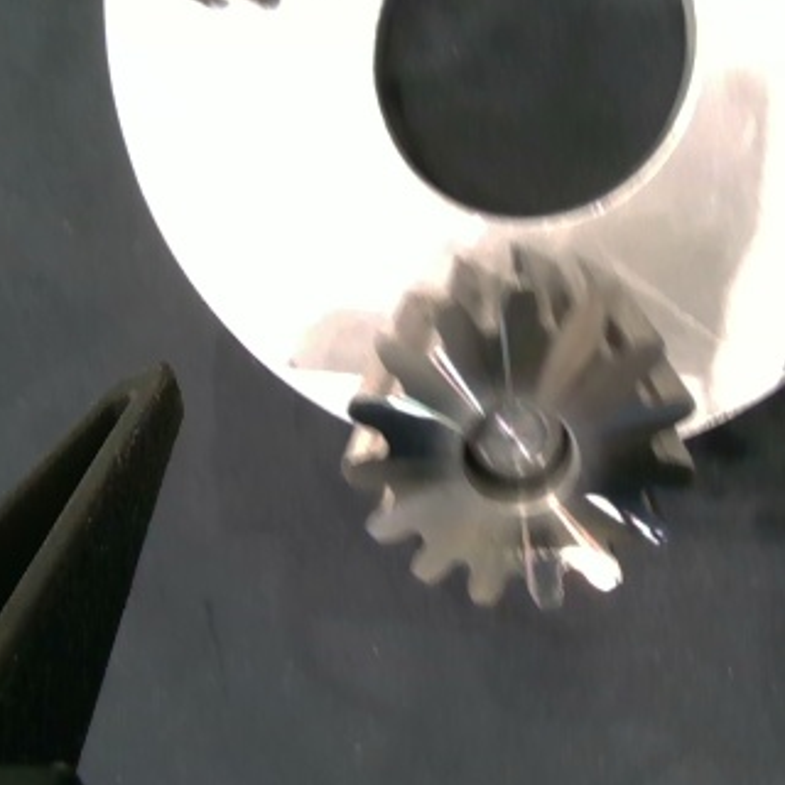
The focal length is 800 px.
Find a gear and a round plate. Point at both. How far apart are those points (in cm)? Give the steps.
Gear: pixel (523, 408), depth ~ 10.4 cm
Round plate: pixel (756, 234), depth ~ 13.4 cm
Offset across the image ~ 5.3 cm
Depth offset = 13.4 - 10.4 = 3.0 cm
Distance = sqrt(offset across the image**2 + depth offset**2) = sqrt(5.3**2 + 3.0**2) = 6.1 cm
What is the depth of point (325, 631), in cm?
17.7
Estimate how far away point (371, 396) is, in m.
0.10
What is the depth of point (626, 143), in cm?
13.6
